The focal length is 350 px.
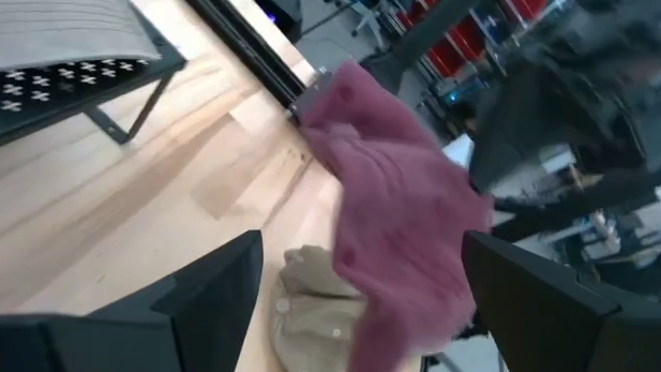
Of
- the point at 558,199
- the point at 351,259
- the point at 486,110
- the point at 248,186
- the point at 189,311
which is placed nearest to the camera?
the point at 189,311

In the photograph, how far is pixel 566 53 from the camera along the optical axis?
20.2 centimetres

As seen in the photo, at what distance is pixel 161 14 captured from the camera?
50.3 cm

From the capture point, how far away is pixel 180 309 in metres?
0.061

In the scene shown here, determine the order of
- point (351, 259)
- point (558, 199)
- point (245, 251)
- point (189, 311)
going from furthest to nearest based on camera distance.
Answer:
point (558, 199) > point (351, 259) > point (245, 251) > point (189, 311)

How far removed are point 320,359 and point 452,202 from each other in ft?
0.897

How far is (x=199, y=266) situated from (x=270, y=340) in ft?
1.113

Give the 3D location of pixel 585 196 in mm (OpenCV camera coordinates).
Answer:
(398, 17, 531)

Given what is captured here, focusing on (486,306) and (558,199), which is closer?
(486,306)

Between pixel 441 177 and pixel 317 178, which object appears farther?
pixel 317 178

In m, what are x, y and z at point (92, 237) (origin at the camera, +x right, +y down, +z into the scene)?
(-0.212, 0.046, 0.309)

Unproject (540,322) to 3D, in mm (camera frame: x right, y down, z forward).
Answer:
(44, 29, 72)

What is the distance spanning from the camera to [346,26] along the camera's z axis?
3656 mm

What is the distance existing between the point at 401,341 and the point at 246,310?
96mm

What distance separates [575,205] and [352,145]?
0.525 m

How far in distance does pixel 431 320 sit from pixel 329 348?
0.850 ft

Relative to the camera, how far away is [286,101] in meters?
0.609

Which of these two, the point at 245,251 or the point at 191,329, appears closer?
the point at 191,329

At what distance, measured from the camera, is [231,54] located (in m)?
0.579

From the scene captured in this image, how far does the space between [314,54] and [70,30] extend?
9.203 feet

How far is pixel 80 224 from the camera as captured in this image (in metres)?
0.307

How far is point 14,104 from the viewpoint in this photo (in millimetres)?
188

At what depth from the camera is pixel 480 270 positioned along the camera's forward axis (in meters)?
0.095
